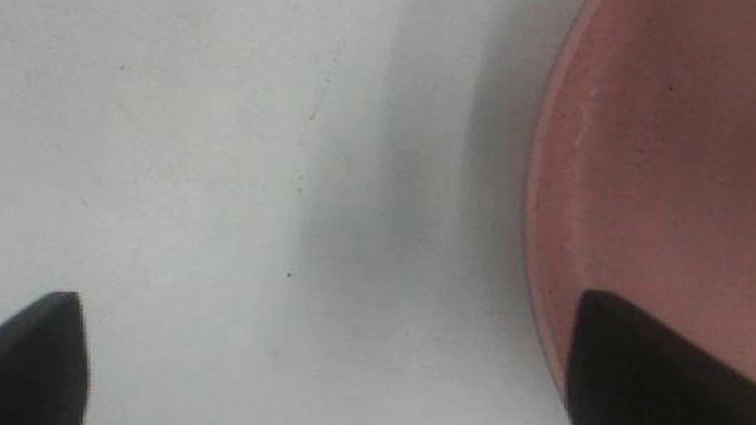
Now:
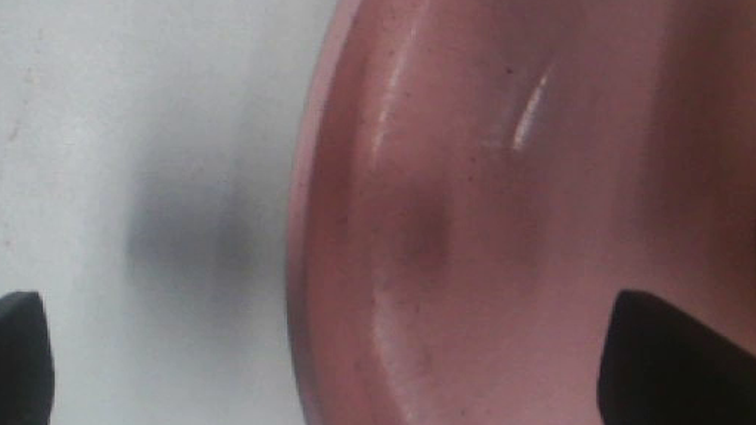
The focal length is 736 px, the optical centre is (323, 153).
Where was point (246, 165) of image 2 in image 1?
[481, 137]
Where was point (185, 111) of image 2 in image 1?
[442, 98]
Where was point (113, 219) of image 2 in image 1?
[387, 169]
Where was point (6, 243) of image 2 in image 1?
[315, 179]
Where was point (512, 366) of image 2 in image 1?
[670, 299]
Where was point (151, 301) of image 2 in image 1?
[408, 228]
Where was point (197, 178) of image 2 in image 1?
[447, 144]
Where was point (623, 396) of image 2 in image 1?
on the gripper
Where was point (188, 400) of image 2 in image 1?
[427, 303]
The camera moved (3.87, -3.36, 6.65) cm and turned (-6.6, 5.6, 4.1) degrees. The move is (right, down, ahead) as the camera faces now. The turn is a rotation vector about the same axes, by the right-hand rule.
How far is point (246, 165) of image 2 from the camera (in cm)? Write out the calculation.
In image 1: (481, 137)
Lens distortion: small
Corrected for the turn = (481, 137) rotated by (6.6, -5.6, -4.1) degrees = (404, 44)
Disparity in x = 404 - 246 = 158 px
Pixels from centre = 404 - 323 = 81 px
Depth = (focal length · move right - pixels from centre · move ahead) / disparity = (736 · 3.87 - 81 · 6.65) / 158 = (2848.32 - 538.65) / 158 = 2309.67 / 158 = 14.6 cm
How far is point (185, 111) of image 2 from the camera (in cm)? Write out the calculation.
In image 1: (442, 98)
Lens distortion: small
Corrected for the turn = (442, 98) rotated by (6.6, -5.6, -4.1) degrees = (363, 7)
Disparity in x = 363 - 185 = 178 px
Pixels from centre = 363 - 323 = 40 px
Depth = (focal length · move right - pixels from centre · move ahead) / disparity = (736 · 3.87 - 40 · 6.65) / 178 = (2848.32 - 266) / 178 = 2582.32 / 178 = 14.5 cm
